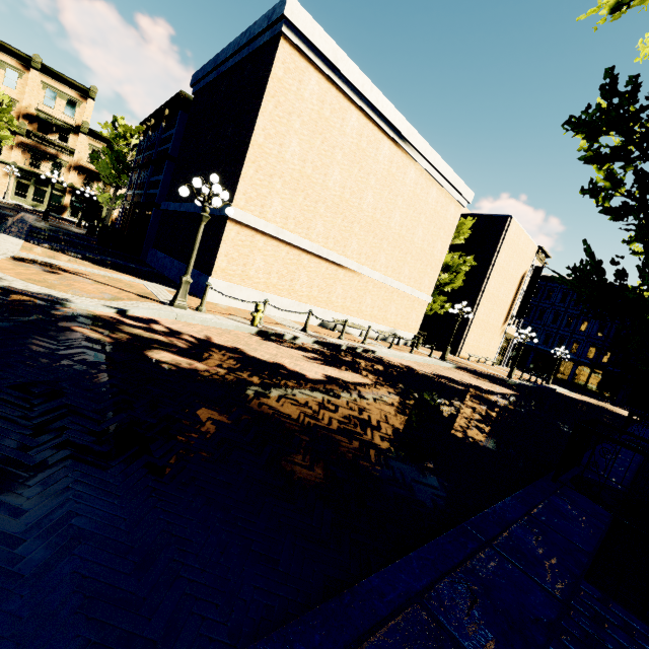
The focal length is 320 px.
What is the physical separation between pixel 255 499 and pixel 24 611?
4.93ft

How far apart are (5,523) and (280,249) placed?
1217 cm

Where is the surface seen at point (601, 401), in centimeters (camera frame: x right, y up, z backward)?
(2970, -820, -3475)

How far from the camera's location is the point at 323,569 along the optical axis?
7.61 ft

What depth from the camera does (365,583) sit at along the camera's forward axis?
83.7 inches

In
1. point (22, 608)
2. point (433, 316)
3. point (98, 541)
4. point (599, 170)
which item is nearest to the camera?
point (22, 608)

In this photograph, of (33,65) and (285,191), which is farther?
(33,65)

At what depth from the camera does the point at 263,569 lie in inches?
85.1

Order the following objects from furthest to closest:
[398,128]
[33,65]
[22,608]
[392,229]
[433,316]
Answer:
[33,65] > [433,316] > [392,229] > [398,128] > [22,608]

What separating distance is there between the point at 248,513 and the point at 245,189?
11.4 metres

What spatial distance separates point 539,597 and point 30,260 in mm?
12126

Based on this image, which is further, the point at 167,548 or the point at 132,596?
the point at 167,548

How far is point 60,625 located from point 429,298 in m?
21.3

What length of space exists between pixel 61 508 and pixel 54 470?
42 cm

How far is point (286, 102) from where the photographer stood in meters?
11.7

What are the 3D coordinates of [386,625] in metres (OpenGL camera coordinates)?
(0.37, -1.77, -1.91)

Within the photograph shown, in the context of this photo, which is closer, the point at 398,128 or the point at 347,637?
the point at 347,637

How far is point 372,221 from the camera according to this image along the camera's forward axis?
1608 cm

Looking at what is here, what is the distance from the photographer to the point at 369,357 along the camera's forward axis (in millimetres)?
12266

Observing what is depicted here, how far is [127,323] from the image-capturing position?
645cm

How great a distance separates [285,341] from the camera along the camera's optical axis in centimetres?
1000

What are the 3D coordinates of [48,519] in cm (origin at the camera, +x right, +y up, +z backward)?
(-171, -121, -201)

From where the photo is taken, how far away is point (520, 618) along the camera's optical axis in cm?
229
